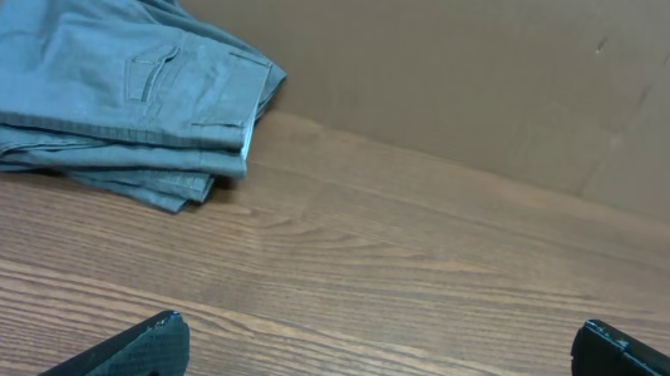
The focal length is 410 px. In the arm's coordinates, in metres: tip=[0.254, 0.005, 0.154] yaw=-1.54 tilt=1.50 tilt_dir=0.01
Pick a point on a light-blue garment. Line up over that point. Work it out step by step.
Light-blue garment: at (127, 92)
Going straight down, the gripper lands: below the image
Offset right in the image ≈ -0.213 m
Offset up in the image ≈ 0.296 m
Image right, in the arm's axes = (cos(yaw), sin(yaw)) = (cos(-1.54), sin(-1.54)) = (0.031, -1.000)
Image up, in the arm's axes = (-sin(yaw), cos(yaw)) = (1.000, 0.031)
Move = offset right × image right + offset up × image up = -0.213 × (0.031, -1.000) + 0.296 × (1.000, 0.031) = (0.289, 0.222) m
Goal = tip + move = (0.254, 0.005) + (0.289, 0.222) = (0.543, 0.227) m
Length of the move = √(0.289² + 0.222²) = 0.364 m
Lined up before the move (within 0.02 m)? 0.364 ≥ 0.02, so no
